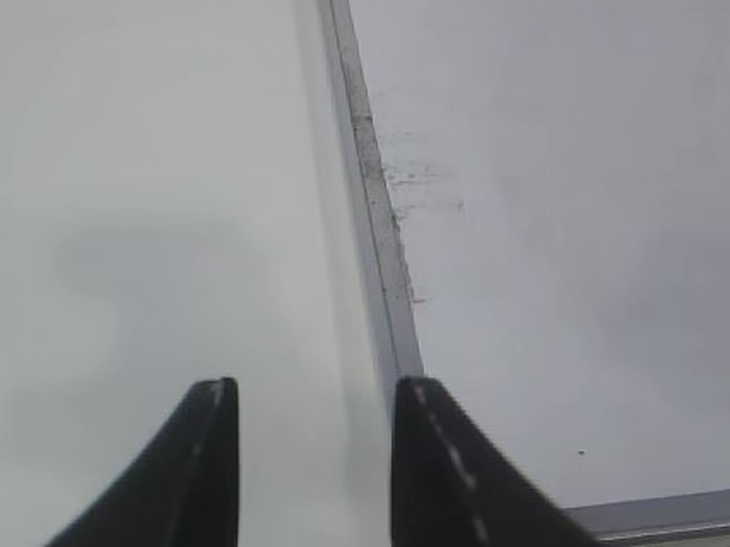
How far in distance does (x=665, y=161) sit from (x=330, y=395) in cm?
19.9

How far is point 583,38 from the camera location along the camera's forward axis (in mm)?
468

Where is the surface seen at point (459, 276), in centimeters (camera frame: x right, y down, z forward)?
(4.2, 0.1, 37.9)

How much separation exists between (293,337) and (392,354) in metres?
0.044

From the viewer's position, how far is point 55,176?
0.429 meters

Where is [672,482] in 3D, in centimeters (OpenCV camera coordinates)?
(11.1, 7.5, 32.4)

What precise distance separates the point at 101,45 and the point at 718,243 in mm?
353

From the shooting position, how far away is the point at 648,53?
1.503 feet

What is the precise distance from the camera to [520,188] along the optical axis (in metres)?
0.408

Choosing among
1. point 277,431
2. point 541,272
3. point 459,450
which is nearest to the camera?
point 459,450

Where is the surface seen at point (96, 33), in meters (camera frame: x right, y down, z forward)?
(-0.164, -0.147, 0.498)

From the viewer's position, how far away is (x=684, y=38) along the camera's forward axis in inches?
18.27

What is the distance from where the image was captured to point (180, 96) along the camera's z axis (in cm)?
46.1

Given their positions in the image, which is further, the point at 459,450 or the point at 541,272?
the point at 541,272

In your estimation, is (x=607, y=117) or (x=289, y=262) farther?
(x=607, y=117)

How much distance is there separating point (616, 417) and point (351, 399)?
10.3 centimetres

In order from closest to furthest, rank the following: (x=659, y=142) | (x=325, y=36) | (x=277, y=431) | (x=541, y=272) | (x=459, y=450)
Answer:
(x=459, y=450) < (x=277, y=431) < (x=541, y=272) < (x=659, y=142) < (x=325, y=36)

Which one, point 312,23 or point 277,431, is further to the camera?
point 312,23

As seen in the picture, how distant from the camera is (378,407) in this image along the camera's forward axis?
34.7 centimetres

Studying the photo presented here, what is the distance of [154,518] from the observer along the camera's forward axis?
0.081 metres

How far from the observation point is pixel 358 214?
0.404 m

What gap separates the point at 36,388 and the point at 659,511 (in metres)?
0.250

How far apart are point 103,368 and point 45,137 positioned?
0.156m
